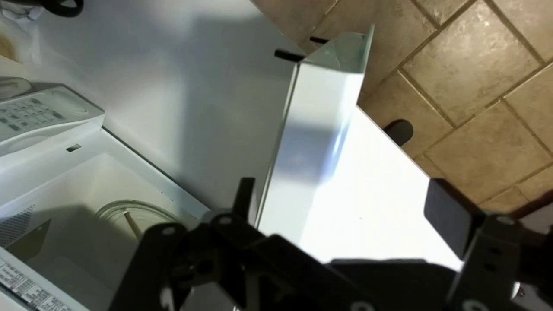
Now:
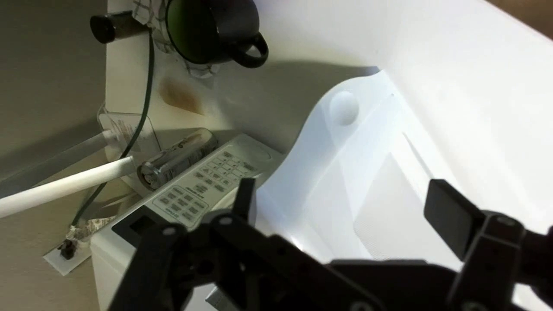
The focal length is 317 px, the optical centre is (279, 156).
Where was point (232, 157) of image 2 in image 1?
[40, 104]
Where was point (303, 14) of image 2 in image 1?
out of view
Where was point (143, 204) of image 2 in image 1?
out of view
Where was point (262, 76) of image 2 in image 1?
[82, 32]
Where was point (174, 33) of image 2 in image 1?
out of view
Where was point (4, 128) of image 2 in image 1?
out of view
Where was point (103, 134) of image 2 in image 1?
out of view
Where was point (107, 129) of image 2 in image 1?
out of view
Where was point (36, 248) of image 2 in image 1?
out of view
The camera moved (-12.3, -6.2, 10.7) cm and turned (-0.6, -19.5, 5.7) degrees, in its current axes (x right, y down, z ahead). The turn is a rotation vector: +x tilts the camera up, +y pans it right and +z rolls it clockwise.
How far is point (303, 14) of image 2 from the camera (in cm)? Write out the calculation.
Match in image 1: out of view, so can't triangulate
Depth ≈ 41.6 cm
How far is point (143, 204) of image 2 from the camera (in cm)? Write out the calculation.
Match in image 1: out of view, so can't triangulate
Depth ≈ 39.7 cm
